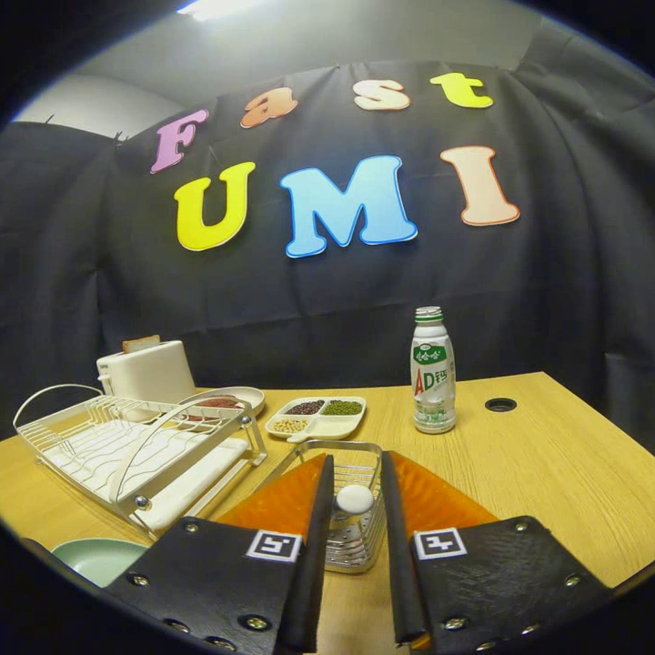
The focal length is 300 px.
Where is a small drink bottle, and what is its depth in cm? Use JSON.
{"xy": [432, 371], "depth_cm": 37.9}
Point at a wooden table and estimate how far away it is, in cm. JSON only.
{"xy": [554, 473], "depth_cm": 23.9}
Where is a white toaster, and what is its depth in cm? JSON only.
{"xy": [146, 371], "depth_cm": 49.4}
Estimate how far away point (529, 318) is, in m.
0.675
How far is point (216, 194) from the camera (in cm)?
71.9
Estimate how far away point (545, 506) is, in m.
0.192
